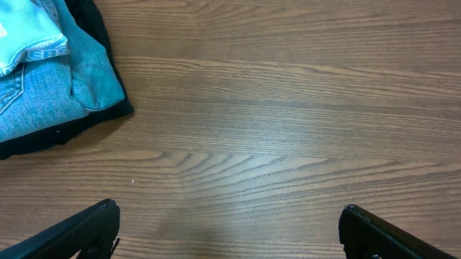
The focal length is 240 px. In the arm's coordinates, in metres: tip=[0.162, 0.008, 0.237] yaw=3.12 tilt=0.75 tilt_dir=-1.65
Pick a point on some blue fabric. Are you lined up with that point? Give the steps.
Blue fabric: at (60, 87)
Going straight down, the gripper lands at: (220, 204)
Offset right in the picture: about -0.172 m
Offset up in the picture: about 0.115 m
Picture right, in the arm's axes = (cos(yaw), sin(yaw)) = (cos(3.12), sin(3.12)) = (-1.000, 0.022)
Picture up, in the arm's axes = (-sin(yaw), cos(yaw)) = (-0.022, -1.000)
Move = offset right * picture right + offset up * picture up = -0.172 * (-1.000, 0.022) + 0.115 * (-0.022, -1.000) = (0.169, -0.119) m
Target = tip + move = (0.162, 0.008) + (0.169, -0.119) = (0.331, -0.111) m
Distance to move = sqrt(0.169^2 + (-0.119)^2) = 0.207 m
Lined up (within 0.02 m)? 0.207 >= 0.02, so no
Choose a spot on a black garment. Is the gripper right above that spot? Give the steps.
Black garment: at (39, 140)
Going straight down, the gripper lands at: (220, 204)
Offset right in the picture: about -0.259 m
Offset up in the picture: about 0.081 m
Picture right, in the arm's axes = (cos(yaw), sin(yaw)) = (cos(3.12), sin(3.12)) = (-1.000, 0.022)
Picture up, in the arm's axes = (-sin(yaw), cos(yaw)) = (-0.022, -1.000)
Move = offset right * picture right + offset up * picture up = -0.259 * (-1.000, 0.022) + 0.081 * (-0.022, -1.000) = (0.257, -0.087) m
Target = tip + move = (0.162, 0.008) + (0.257, -0.087) = (0.419, -0.079) m
Distance to move = sqrt(0.257^2 + (-0.087)^2) = 0.271 m
Lined up (within 0.02 m)? 0.271 >= 0.02, so no
